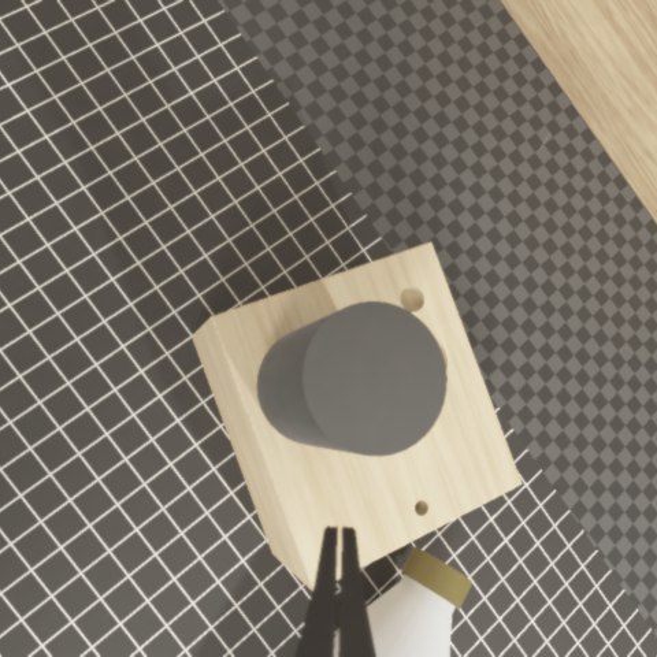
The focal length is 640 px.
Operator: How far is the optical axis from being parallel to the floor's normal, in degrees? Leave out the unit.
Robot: 19
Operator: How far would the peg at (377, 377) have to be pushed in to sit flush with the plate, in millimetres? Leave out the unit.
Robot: 63
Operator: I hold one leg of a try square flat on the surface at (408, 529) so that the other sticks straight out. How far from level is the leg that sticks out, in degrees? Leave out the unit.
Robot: 90
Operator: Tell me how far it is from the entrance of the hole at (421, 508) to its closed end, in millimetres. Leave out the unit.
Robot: 7
